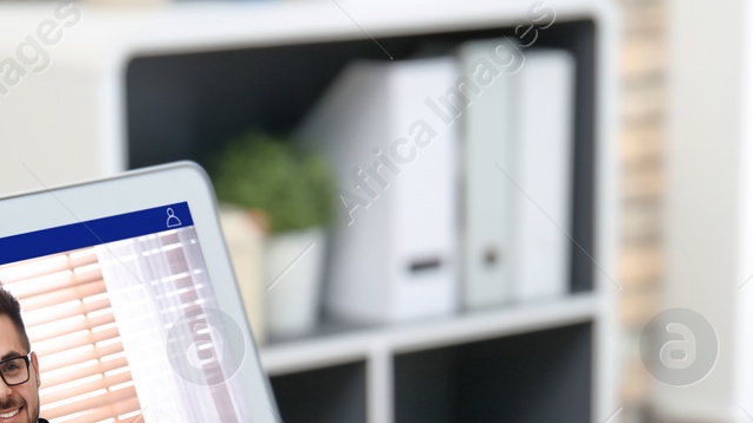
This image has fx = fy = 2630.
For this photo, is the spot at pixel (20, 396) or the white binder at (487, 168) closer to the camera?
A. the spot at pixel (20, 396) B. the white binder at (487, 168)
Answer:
A
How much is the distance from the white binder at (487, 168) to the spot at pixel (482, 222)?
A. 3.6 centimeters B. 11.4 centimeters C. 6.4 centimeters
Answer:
C
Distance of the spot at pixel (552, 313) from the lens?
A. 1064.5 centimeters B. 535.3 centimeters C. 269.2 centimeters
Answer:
C
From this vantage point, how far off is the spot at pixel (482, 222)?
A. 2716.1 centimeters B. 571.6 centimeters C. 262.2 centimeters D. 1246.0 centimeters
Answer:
C
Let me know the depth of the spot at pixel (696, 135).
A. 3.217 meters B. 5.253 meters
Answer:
A
